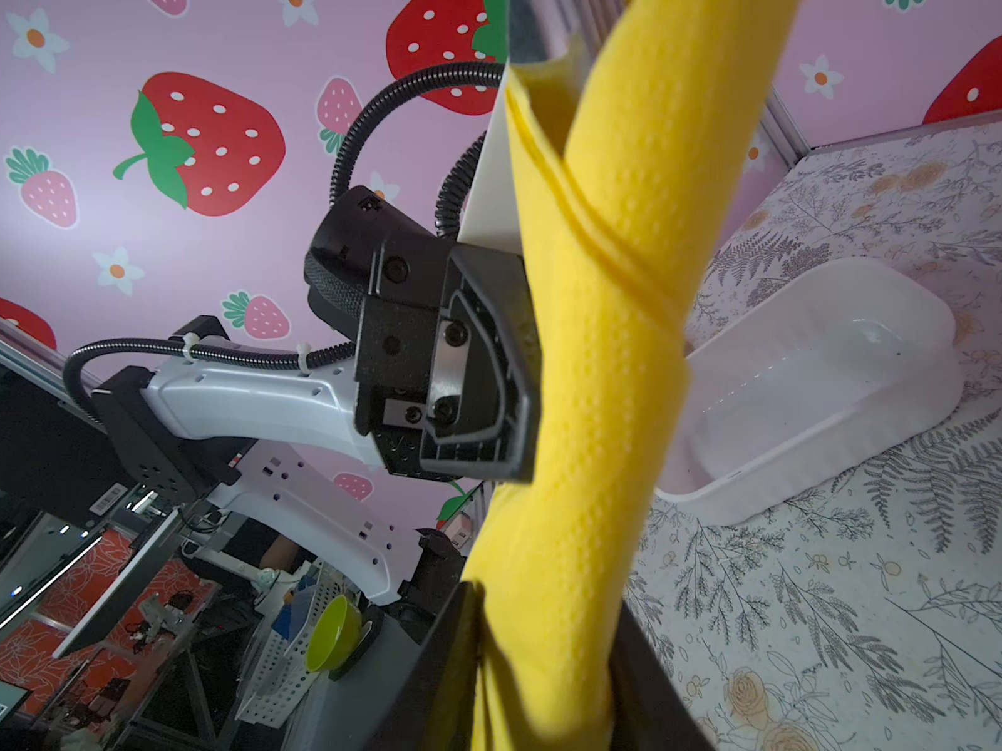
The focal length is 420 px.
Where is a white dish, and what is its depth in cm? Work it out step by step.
Pixel: (828, 377)
Opposite edges: (756, 307), (839, 473)
Size in the image = √((839 − 756)² + (473 − 307)²) = 186 px
Actual size ≈ 16.3 cm
Depth = focal length × actual size / size in the image = 420 × 16.3 / 186 = 36.8 cm
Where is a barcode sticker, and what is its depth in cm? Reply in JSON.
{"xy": [118, 489], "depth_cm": 74.5}
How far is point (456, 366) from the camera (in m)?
0.13
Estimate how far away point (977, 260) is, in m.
0.35
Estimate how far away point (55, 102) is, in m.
0.54
